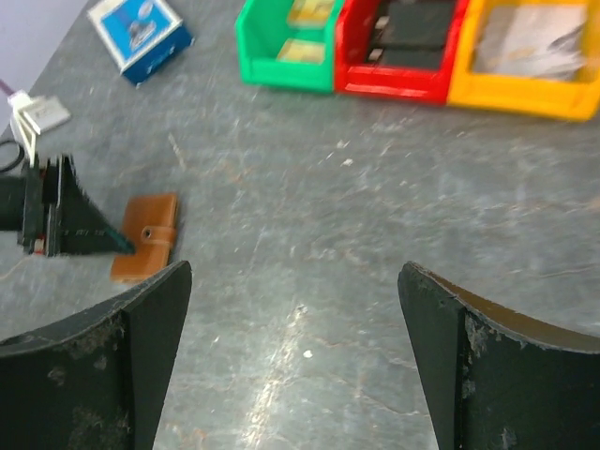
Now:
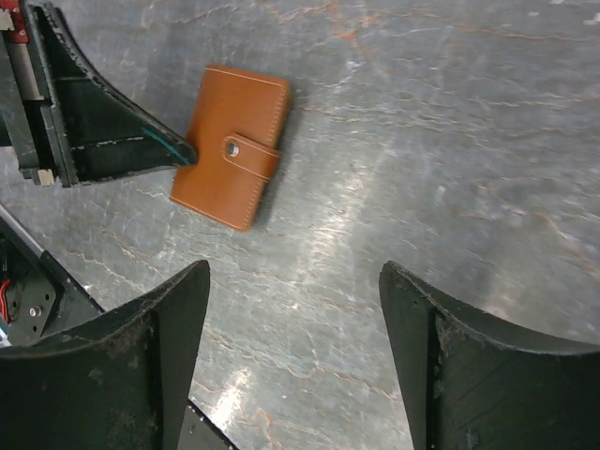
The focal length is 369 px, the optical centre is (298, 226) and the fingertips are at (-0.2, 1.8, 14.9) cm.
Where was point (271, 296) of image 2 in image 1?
[200, 337]
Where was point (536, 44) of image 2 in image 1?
[324, 174]
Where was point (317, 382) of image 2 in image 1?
[235, 391]
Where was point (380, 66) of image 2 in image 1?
[254, 192]
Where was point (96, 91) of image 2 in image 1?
[83, 202]
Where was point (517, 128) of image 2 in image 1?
[323, 211]
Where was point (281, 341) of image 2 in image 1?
[209, 368]
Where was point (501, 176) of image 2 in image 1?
[320, 235]
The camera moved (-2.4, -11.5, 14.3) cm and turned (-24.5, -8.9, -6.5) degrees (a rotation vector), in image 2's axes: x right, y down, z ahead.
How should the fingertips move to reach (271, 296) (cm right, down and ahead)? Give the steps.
Same point in image 1: (200, 337)
Lens distortion: small
With the camera's turn undone = (200, 337) rotated by (24.5, 8.9, 6.5) degrees = (260, 167)
Parallax in y = 167 - 296 = -129 px
Pixels from centre = 167 - 226 = -59 px
Depth = (focal length × move down - pixels from centre × move ahead) / parallax = (369 × (-11.5) - (-59) × 14.3) / (-129) = (-4243.5 - (-843.7)) / (-129) = -3399.8 / (-129) = 26.4 cm
Right of the camera = (x - centre x) × depth / focal length = (271 - 298) × 26.4 / 369 = -1.9 cm
Down from the camera = (y - centre y) × depth / focal length = (296 - 226) × 26.4 / 369 = 5.0 cm
From the fingertips = (right, down, depth) - fingertips = (-1.9, 5.0, 26.4) - (-0.2, 1.8, 14.9) = (-1.7, 3.2, 11.5) cm
If I closed now, would that point be between the fingertips? no
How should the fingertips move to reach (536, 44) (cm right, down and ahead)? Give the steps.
Same point in image 1: (324, 174)
Lens distortion: small
With the camera's turn undone = (324, 174) rotated by (24.5, 8.9, 6.5) degrees = (411, -5)
Parallax in x = 411 - 536 = -125 px
Pixels from centre = 411 - 298 = 113 px
Depth = (focal length × move right - pixels from centre × move ahead) / parallax = (369 × (-2.4) - 113 × 14.3) / (-125) = (-885.6 - 1615.9) / (-125) = -2501.5 / (-125) = 20.0 cm
Right of the camera ≈ 13.1 cm
Down from the camera ≈ -10.0 cm
From the fingertips = (right, down, depth) - fingertips = (13.1, -10.0, 20.0) - (-0.2, 1.8, 14.9) = (13.3, -11.8, 5.1) cm
If I closed now, would that point be between the fingertips? no
